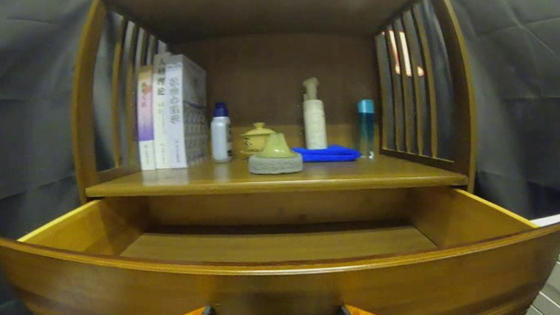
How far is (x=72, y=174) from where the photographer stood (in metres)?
0.759

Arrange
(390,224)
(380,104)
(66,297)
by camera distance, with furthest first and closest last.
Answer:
1. (380,104)
2. (390,224)
3. (66,297)

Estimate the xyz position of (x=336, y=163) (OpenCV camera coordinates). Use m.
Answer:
(0.097, 0.010, 0.450)

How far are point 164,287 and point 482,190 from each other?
116.4cm

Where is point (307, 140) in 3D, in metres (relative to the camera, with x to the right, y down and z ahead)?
(0.059, -0.042, 0.572)

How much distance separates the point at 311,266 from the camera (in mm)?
127

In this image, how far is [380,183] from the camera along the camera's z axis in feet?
0.985

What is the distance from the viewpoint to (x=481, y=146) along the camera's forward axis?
0.879 metres

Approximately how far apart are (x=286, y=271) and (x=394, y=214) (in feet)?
1.284

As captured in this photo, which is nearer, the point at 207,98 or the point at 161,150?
the point at 161,150

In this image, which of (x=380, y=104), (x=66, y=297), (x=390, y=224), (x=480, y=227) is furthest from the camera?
(x=380, y=104)

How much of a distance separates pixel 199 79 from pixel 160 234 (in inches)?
15.27

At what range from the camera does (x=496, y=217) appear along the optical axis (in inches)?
8.48

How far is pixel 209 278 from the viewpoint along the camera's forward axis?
0.406 ft

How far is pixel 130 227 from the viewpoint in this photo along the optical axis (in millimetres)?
369

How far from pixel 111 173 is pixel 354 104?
56.0cm

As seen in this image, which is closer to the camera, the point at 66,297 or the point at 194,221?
the point at 66,297

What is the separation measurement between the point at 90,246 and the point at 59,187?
0.699 m

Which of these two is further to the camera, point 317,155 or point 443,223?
point 317,155

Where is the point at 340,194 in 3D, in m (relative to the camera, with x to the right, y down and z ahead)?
(0.103, 0.071, 0.444)

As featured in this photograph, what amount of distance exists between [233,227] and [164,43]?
553 millimetres

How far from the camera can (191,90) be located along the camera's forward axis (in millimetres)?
510

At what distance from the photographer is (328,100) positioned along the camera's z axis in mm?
642
